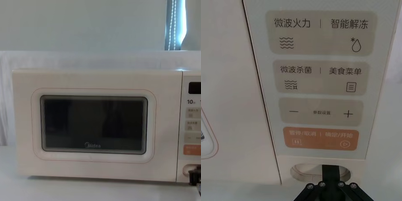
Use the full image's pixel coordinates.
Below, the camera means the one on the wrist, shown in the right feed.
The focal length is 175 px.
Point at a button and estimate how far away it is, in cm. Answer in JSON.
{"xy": [306, 170], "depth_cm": 16.9}
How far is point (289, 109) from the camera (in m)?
0.124
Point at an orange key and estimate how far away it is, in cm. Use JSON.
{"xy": [320, 138], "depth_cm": 13.8}
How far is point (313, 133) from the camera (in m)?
0.135
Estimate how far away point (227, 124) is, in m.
0.138
